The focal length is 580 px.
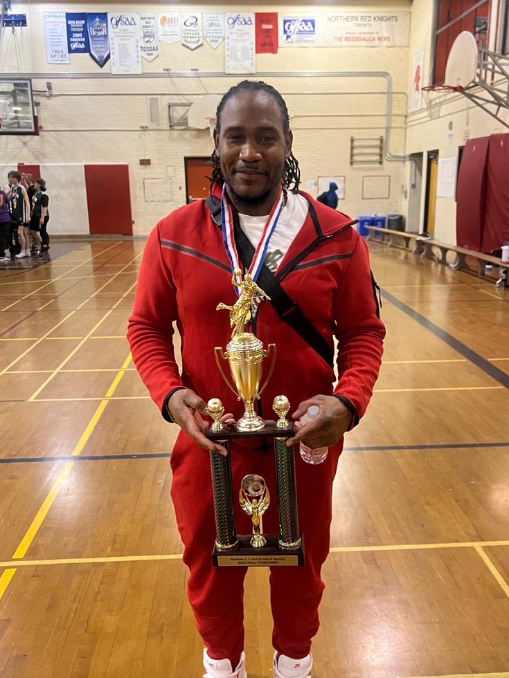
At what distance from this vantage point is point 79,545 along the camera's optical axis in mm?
2726

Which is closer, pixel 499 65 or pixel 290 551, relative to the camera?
pixel 290 551

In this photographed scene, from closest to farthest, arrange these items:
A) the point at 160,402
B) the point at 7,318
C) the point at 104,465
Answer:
the point at 160,402 → the point at 104,465 → the point at 7,318

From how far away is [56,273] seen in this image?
35.9 ft

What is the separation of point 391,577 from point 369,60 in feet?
53.8

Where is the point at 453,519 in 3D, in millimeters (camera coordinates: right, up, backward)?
(991, -900, -2873)

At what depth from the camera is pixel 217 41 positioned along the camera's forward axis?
1587 centimetres

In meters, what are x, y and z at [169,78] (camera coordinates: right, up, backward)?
(-2.34, 7.15, -16.16)

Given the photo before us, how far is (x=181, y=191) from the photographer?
55.7 ft

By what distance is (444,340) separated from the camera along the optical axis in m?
6.11

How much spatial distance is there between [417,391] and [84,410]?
102 inches

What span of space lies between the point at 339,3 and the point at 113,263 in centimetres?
962

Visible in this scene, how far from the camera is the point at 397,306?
306 inches

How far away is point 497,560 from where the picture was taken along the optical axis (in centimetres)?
256

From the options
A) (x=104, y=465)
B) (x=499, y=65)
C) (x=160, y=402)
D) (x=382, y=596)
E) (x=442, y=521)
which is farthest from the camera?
(x=499, y=65)

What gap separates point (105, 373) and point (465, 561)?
3.58 metres

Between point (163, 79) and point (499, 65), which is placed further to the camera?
point (163, 79)

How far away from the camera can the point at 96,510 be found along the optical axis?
3.02 m

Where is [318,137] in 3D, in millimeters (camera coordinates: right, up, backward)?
(1798, 5685, -16494)

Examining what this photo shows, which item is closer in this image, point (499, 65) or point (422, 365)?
point (422, 365)

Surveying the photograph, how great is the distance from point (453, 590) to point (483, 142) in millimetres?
10637

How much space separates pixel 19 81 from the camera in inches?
631

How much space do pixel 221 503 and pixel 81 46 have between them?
17.3 m
